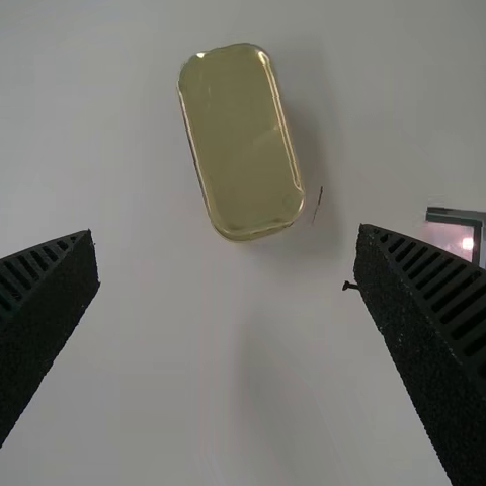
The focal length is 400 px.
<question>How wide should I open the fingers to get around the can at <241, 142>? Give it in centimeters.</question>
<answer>~5.0 centimeters</answer>
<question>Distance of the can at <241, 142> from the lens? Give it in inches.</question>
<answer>~8.0 inches</answer>
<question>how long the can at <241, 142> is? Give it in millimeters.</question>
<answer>~99 millimeters</answer>
